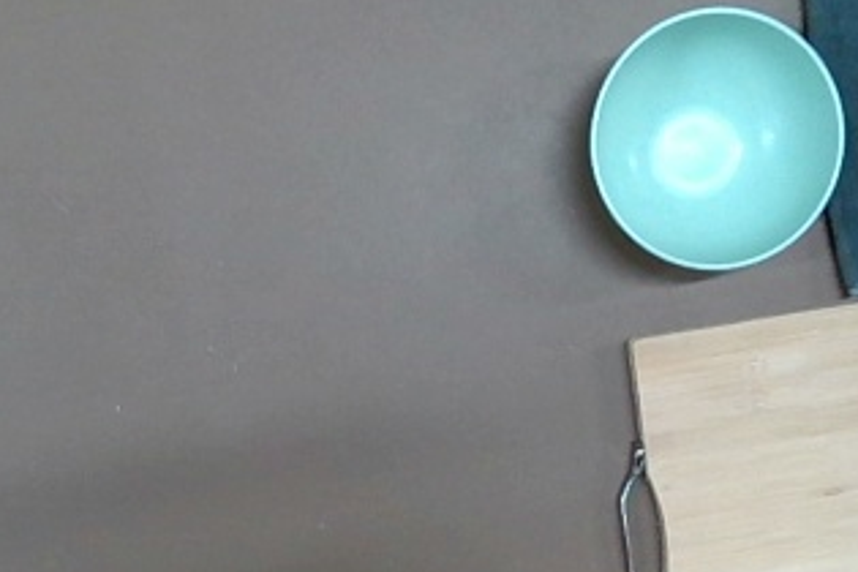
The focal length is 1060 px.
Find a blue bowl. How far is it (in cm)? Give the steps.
Position in the image: (715, 115)
Endpoints: (717, 9), (717, 268)
Size in pixels = 268 - 9 = 259 px
Actual size ≈ 13.6 cm
Depth = focal length * actual size / size in pixels = 1060 * 13.6 / 259 = 55.7 cm
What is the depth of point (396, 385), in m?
0.614
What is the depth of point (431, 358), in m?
0.612
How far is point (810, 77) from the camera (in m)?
0.555
